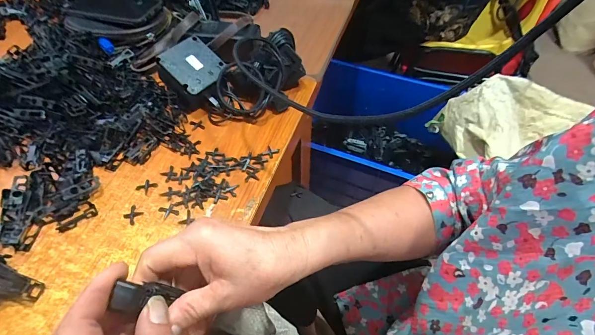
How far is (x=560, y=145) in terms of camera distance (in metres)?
0.212

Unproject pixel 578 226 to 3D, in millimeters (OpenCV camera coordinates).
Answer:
(191, 40, 220)

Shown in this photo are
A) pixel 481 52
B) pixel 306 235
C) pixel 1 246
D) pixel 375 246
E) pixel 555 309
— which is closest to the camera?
pixel 555 309

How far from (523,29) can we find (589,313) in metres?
1.077

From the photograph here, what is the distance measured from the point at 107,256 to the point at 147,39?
36.8 centimetres

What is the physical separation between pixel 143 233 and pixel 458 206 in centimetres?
33.1

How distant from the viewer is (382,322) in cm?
44.1

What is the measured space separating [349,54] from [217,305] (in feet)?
3.549

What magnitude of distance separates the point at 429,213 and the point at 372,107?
0.884 meters

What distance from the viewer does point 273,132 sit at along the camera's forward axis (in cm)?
45.3

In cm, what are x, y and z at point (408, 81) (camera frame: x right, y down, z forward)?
(36.4, -28.3, 106.5)

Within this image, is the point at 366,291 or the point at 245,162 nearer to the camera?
the point at 245,162

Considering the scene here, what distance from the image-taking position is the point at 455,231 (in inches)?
13.23

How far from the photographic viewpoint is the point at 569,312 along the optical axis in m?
0.191

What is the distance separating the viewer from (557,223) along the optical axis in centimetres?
22.6

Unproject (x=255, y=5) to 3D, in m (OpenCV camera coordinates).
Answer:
(-0.091, -0.347, 0.697)

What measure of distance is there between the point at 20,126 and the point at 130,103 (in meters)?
0.139

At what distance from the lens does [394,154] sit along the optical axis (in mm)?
1022

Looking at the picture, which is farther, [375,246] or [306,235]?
[375,246]

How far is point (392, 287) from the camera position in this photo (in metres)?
0.454

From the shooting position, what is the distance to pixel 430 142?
111.0cm

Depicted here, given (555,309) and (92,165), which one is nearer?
(555,309)

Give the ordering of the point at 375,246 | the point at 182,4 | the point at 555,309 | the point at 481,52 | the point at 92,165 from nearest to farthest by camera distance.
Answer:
the point at 555,309, the point at 375,246, the point at 92,165, the point at 182,4, the point at 481,52
